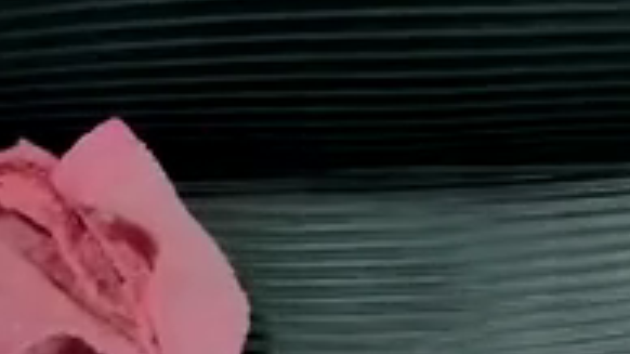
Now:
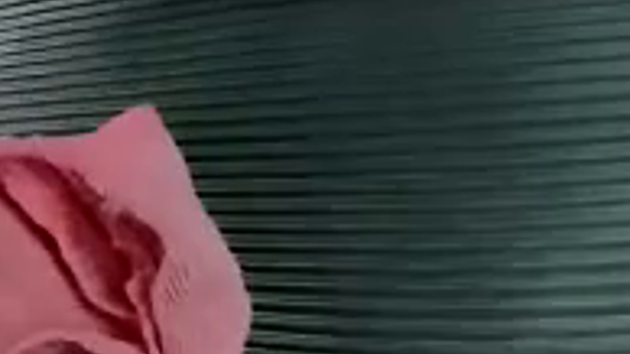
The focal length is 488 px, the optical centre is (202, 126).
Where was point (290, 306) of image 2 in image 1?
out of view
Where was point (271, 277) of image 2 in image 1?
out of view
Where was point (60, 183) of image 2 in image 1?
on the gripper
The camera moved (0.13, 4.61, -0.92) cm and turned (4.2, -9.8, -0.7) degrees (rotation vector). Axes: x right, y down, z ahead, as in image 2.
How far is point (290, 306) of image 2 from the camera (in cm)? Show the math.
Same point in image 1: out of view, so can't triangulate
Estimated depth ≈ 11.3 cm
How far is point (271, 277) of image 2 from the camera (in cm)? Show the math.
Same point in image 1: out of view, so can't triangulate
Estimated depth ≈ 11.6 cm
